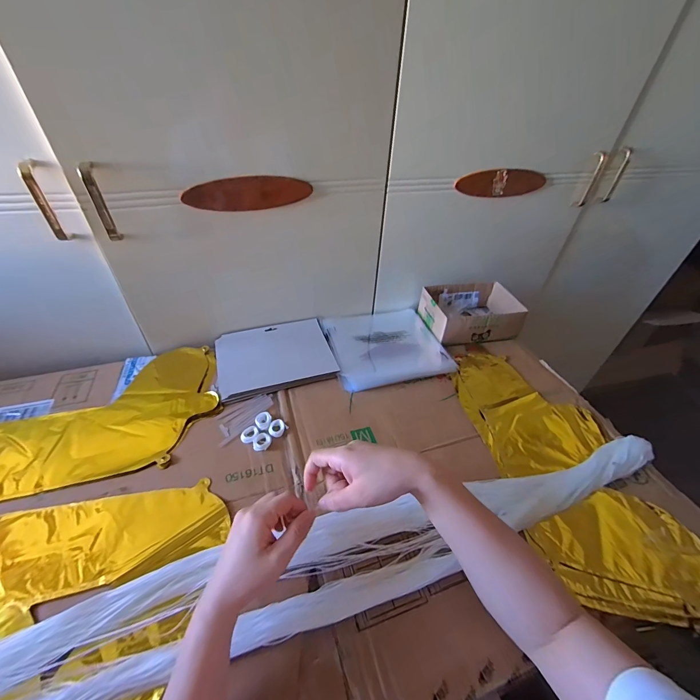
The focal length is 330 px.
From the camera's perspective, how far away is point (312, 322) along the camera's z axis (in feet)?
2.328

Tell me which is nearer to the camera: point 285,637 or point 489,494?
point 285,637

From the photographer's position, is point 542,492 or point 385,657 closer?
point 385,657

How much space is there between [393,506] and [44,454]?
493 millimetres

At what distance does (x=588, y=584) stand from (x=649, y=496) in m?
0.199

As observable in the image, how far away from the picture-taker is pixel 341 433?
1.697 feet

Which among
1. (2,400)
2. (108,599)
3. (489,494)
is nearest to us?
(108,599)

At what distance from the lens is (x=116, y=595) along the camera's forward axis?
336 mm

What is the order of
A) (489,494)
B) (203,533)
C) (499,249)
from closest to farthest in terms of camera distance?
1. (203,533)
2. (489,494)
3. (499,249)

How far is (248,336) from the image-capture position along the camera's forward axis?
66.9 centimetres

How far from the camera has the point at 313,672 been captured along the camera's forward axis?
0.327 m

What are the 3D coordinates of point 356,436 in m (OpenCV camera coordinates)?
(0.009, 0.135, 0.517)

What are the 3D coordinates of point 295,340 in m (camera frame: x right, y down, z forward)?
(-0.109, -0.019, 0.668)

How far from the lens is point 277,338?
0.671m

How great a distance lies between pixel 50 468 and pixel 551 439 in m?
0.743

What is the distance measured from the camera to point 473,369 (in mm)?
639

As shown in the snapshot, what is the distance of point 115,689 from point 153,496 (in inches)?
7.17

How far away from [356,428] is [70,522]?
38.1cm

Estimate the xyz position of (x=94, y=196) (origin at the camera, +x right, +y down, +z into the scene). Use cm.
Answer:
(-34.0, -20.4, 44.1)

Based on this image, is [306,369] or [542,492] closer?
[542,492]

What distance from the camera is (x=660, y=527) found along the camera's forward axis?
1.462 ft

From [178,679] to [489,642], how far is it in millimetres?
303

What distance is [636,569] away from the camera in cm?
41.1
